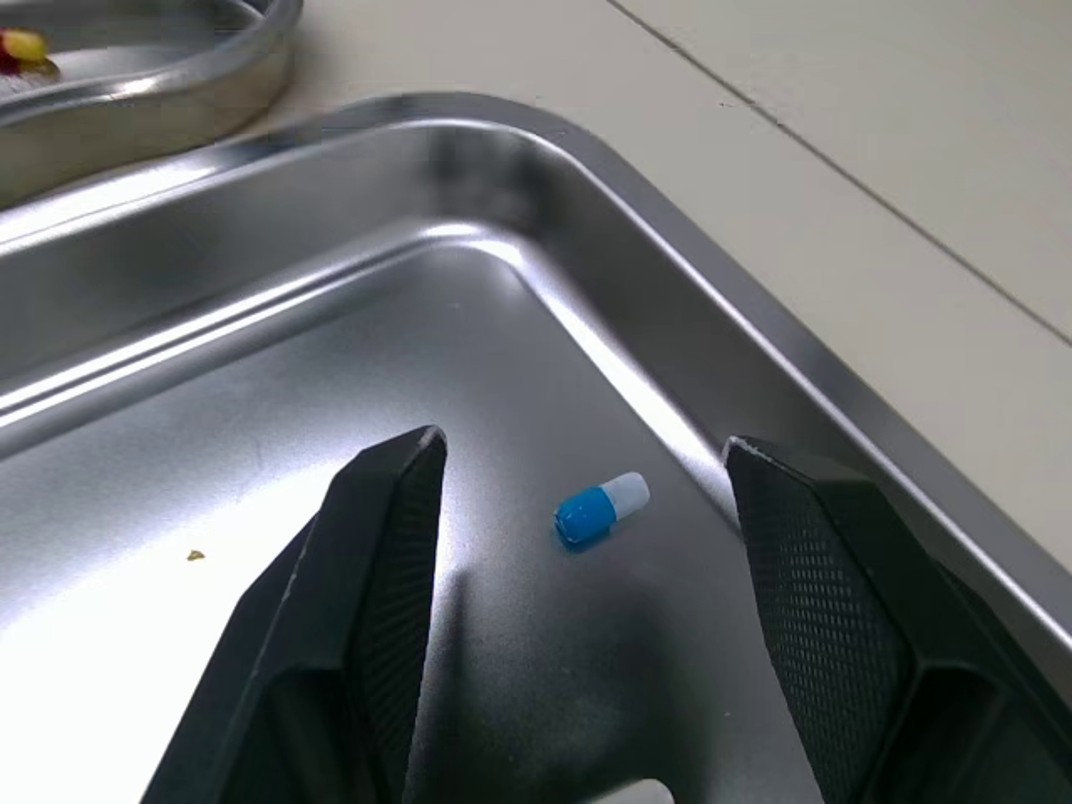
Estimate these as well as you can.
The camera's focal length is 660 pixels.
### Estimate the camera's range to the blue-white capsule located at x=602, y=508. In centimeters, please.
12.7 centimeters

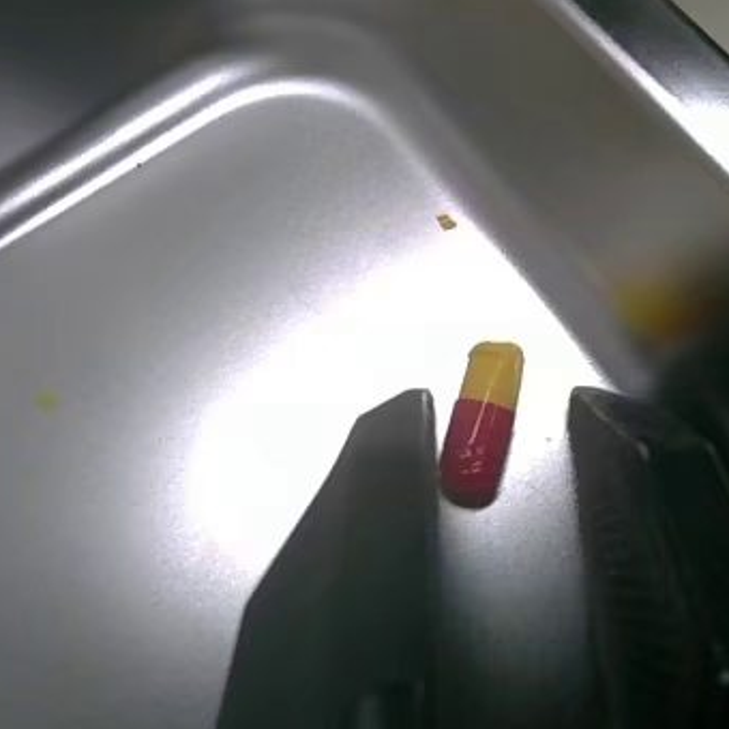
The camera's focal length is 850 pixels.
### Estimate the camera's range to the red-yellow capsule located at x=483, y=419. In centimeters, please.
9.7 centimeters

